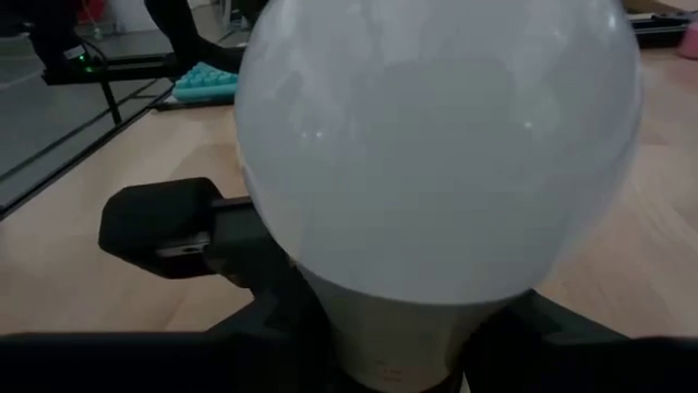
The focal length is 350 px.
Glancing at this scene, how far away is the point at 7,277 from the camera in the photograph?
236 millimetres

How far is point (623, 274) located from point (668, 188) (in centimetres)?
10.1

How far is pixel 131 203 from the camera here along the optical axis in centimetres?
13.4

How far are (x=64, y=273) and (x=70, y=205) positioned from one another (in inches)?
3.70

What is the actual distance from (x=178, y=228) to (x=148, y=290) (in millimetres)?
116

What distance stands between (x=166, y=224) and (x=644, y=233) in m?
0.262

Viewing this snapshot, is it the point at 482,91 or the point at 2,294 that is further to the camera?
the point at 2,294

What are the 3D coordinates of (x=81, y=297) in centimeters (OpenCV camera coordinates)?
(-16.8, 6.2, 21.8)

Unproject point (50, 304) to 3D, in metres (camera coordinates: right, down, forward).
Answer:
(-0.185, 0.065, 0.216)

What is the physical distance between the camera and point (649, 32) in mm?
454

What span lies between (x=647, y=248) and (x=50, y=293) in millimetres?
366

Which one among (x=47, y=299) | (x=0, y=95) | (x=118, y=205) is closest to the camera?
(x=118, y=205)

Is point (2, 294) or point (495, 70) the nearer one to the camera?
point (495, 70)

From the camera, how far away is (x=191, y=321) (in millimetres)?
197

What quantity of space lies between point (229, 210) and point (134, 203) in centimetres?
3.6

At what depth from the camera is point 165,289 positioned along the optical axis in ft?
0.715

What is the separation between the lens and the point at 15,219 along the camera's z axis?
29.2 cm

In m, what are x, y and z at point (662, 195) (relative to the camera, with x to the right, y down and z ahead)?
(0.212, -0.001, 0.239)

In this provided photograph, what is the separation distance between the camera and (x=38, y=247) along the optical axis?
261 mm

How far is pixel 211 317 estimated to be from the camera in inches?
7.79

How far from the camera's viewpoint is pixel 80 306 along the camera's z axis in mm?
213

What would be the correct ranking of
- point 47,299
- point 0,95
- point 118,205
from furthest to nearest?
point 0,95 → point 47,299 → point 118,205
